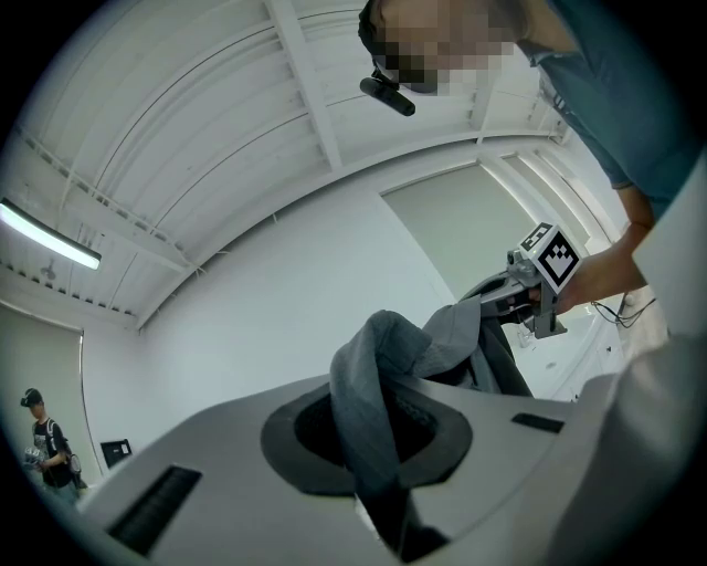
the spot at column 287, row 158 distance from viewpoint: 1065 mm
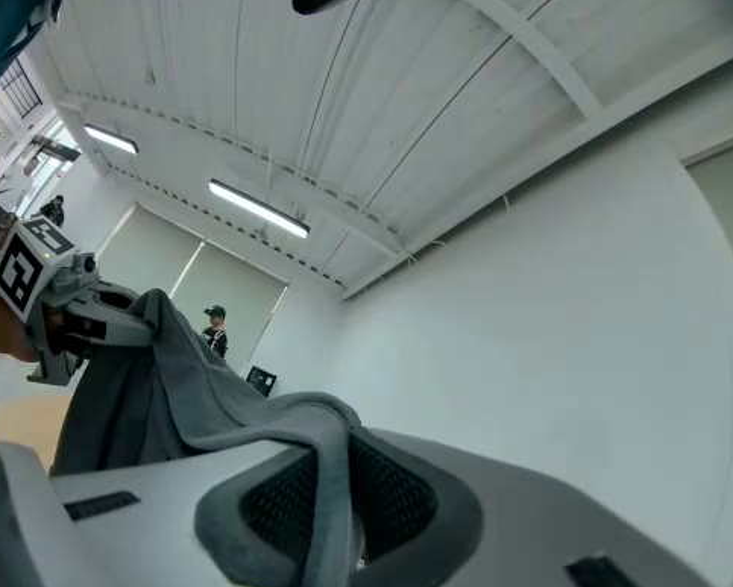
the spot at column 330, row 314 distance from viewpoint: 3496 mm
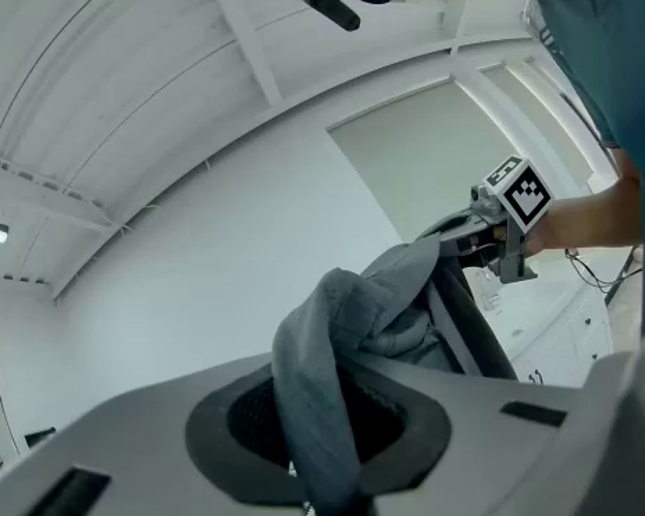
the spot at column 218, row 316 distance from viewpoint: 1252 mm
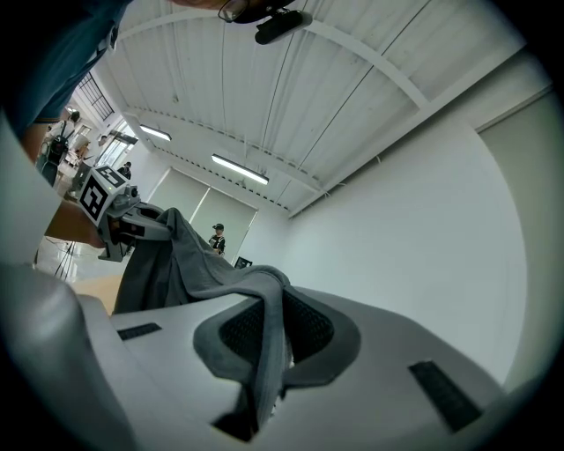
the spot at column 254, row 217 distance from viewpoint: 3604 mm
